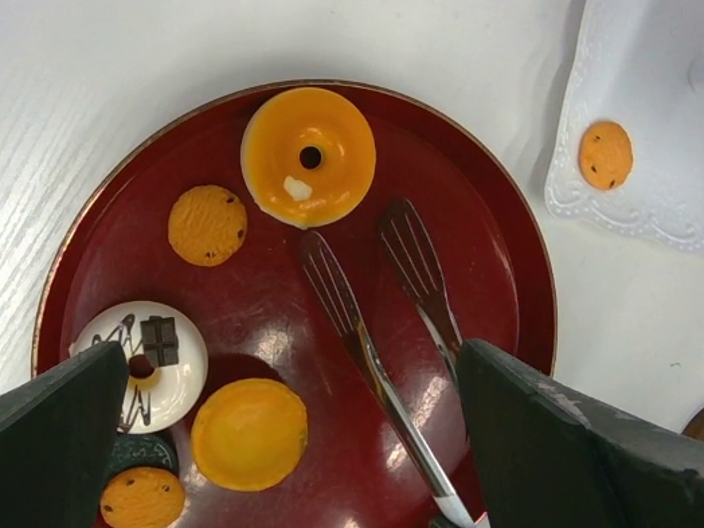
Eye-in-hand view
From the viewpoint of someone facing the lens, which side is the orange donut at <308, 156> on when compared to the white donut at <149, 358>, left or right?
left
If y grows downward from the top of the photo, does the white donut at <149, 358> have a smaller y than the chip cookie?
no
